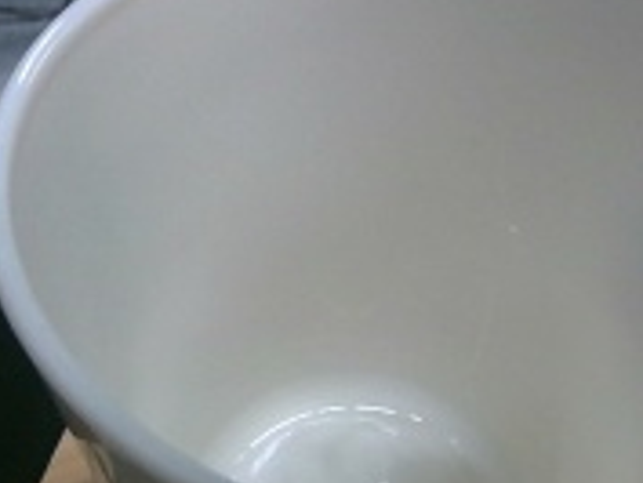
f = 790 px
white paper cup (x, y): <455, 216>
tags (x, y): Not visible
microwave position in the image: Not in view
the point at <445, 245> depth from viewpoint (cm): 13
